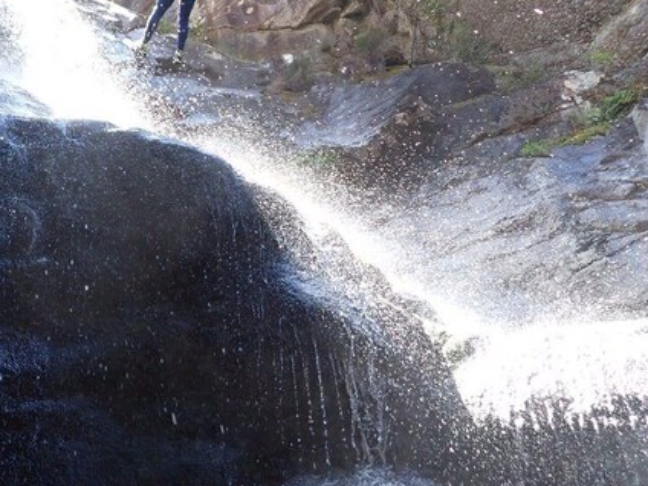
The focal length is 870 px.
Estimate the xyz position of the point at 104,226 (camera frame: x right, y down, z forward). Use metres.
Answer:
(-1.28, -0.09, 5.02)

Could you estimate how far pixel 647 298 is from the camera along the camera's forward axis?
6.68 metres

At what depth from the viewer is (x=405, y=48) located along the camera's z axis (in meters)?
12.6

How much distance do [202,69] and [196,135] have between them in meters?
2.39

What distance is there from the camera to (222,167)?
5.54 metres

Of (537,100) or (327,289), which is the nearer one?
(327,289)

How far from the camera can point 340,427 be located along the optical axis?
502 cm

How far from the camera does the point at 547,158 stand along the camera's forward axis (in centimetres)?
925

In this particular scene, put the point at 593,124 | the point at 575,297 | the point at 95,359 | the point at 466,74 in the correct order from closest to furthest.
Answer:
1. the point at 95,359
2. the point at 575,297
3. the point at 593,124
4. the point at 466,74

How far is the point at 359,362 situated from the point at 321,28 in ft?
27.7

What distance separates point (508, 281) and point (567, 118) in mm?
3268

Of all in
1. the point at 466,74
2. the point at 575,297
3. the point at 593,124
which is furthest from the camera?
the point at 466,74

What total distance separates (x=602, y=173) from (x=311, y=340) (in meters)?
4.69

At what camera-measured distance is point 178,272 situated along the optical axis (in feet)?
16.7

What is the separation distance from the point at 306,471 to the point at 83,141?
237 cm

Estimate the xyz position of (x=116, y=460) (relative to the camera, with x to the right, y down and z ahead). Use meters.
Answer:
(-1.06, 1.11, 4.49)

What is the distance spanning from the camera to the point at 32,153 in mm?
5133

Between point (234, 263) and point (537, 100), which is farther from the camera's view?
point (537, 100)

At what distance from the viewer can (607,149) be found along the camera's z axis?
29.6 feet

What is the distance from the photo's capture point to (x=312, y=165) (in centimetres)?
1012

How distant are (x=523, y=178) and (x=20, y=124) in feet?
18.0

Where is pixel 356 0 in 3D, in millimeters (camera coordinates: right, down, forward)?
(495, -3651, 12913)

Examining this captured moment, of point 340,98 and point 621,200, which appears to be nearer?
point 621,200
